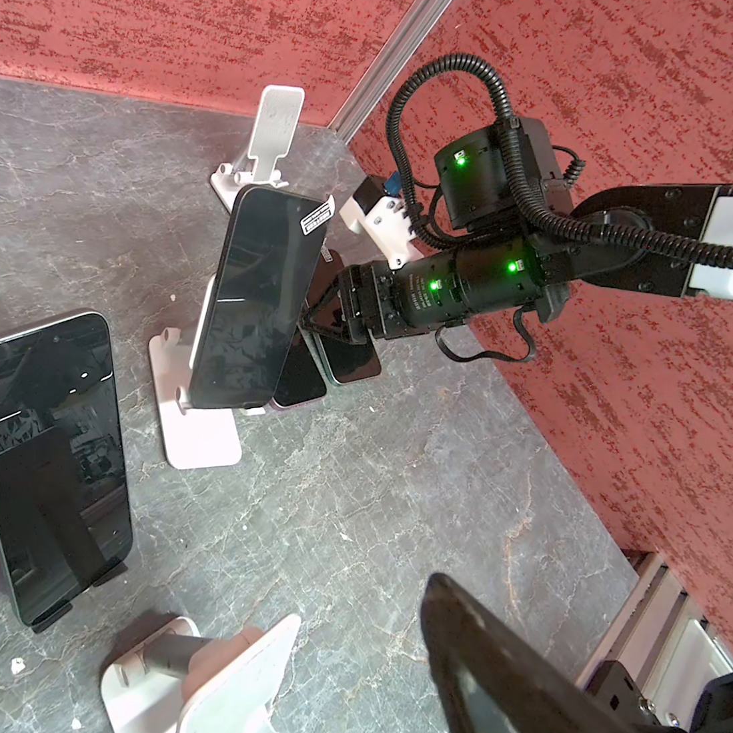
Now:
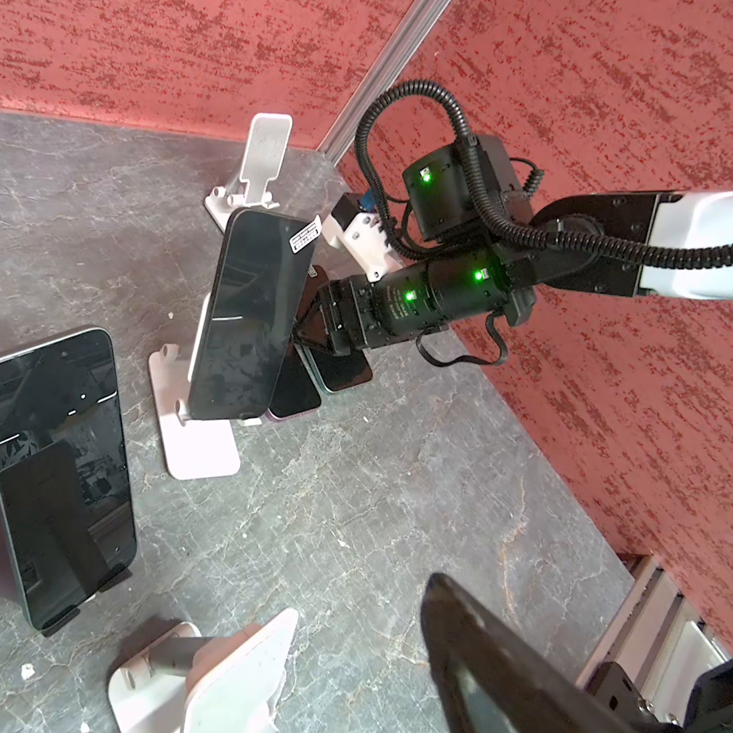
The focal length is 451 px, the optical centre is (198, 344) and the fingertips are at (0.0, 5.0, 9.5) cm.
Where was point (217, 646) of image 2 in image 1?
[216, 650]
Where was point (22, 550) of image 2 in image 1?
[13, 540]
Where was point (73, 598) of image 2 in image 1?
[67, 590]
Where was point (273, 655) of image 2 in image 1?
[273, 662]
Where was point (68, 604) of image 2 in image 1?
[61, 597]
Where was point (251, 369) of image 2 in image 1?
[253, 351]
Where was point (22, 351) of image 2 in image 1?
[16, 334]
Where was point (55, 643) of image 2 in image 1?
[46, 636]
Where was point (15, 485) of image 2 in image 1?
[10, 471]
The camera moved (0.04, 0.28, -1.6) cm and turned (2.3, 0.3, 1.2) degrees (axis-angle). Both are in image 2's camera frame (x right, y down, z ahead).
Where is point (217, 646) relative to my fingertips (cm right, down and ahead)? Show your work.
Same point in image 1: (216, 650)
Lens distortion: small
With the camera's turn undone = (216, 650) rotated by (-2.3, -0.3, -1.2) degrees = (221, 677)
Parallax in y = 677 - 646 = 31 px
Pixels from centre = 677 - 344 = 333 px
Depth = (focal length * move down - pixels from centre * move ahead) / parallax = (451 * 0.28 - 333 * (-1.6)) / 31 = (126.28 - (-532.8)) / 31 = 659.08 / 31 = 21.3 cm
Right of the camera ≈ 0.9 cm
Down from the camera ≈ 13.4 cm
Offset = (right, down, depth) - fingertips = (0.9, 13.4, 21.3) - (0.0, 5.0, 9.5) = (0.9, 8.4, 11.8) cm
Would the fingertips close on that exact spot? no
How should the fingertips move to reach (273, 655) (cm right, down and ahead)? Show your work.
Same point in image 1: (273, 662)
Lens distortion: small
With the camera's turn undone = (273, 662) rotated by (-2.3, -0.3, -1.2) degrees = (280, 688)
Parallax in y = 688 - 655 = 33 px
Pixels from centre = 688 - 344 = 344 px
Depth = (focal length * move down - pixels from centre * move ahead) / parallax = (451 * 0.28 - 344 * (-1.6)) / 33 = (126.28 - (-550.4)) / 33 = 676.68 / 33 = 20.5 cm
Right of the camera ≈ 3.4 cm
Down from the camera ≈ 13.3 cm
Offset = (right, down, depth) - fingertips = (3.4, 13.3, 20.5) - (0.0, 5.0, 9.5) = (3.4, 8.3, 11.0) cm
Would the fingertips close on that exact spot? no
